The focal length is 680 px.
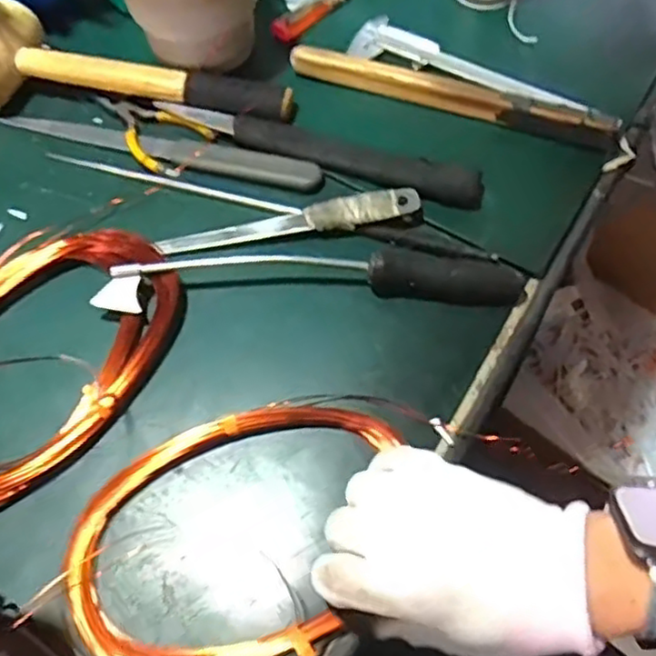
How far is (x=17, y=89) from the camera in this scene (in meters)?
0.58

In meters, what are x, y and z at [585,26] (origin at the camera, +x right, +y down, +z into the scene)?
(0.222, -0.260, 0.584)

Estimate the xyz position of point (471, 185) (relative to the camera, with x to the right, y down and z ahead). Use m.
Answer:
(0.102, -0.101, 0.482)

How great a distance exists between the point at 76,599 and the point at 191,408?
0.421 feet

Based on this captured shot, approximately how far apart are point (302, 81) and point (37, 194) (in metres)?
0.23

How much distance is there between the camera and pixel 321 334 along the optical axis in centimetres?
45.5

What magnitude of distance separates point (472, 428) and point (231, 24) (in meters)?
0.37

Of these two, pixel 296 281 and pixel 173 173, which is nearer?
pixel 296 281

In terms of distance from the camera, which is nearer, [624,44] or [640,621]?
[640,621]

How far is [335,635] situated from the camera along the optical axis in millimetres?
371

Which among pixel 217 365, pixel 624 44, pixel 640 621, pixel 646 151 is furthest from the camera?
pixel 646 151

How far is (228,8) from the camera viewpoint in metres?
0.54

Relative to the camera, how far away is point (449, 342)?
1.491 feet

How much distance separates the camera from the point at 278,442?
422 millimetres

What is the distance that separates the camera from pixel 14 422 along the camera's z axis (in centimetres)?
44.0

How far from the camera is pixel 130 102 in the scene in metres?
0.57

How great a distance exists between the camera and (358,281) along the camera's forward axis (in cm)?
46.9

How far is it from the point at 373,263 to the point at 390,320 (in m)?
0.04

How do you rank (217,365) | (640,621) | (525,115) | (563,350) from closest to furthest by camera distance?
1. (640,621)
2. (217,365)
3. (525,115)
4. (563,350)

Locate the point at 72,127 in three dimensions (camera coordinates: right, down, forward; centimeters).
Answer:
(-21.5, -16.9, 57.0)

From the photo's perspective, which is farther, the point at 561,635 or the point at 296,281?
the point at 296,281

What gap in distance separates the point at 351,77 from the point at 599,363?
643 mm

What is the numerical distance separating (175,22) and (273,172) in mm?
145
